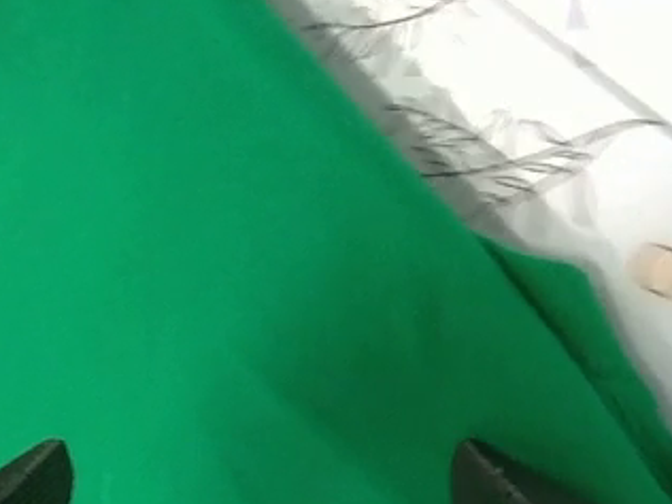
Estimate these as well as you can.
<question>Can you tell how far the surface at column 481, row 41 is from the camera? Tell me briefly.</question>
<answer>16.3cm, roughly.</answer>
<question>What's the camera depth reading for the surface at column 198, row 277? Tell me briefly.</question>
<answer>I'd estimate 19.1cm.</answer>
<question>What's the z-distance of the surface at column 613, row 213 from the camera? Tell me briefly.</question>
<answer>About 14.7cm.</answer>
<question>what's the real distance the surface at column 596, row 152 to the surface at column 481, row 41
Tell me briefly.</question>
<answer>Around 3.2cm.</answer>
<question>how far away is the surface at column 668, row 371 from the camera in this shot
Tell me briefly.</question>
<answer>It's about 14.0cm away.</answer>
